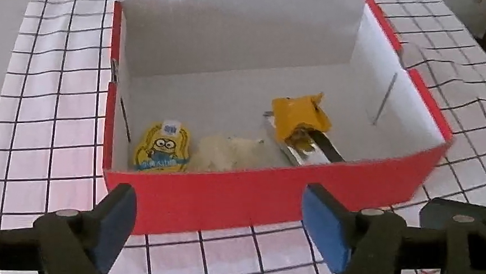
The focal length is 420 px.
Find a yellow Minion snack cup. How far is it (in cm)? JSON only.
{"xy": [163, 149], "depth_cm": 40.5}
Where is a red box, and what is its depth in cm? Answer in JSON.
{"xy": [207, 60], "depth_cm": 48.4}
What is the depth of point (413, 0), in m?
0.64
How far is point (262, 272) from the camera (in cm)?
33.4
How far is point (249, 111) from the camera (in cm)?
45.9
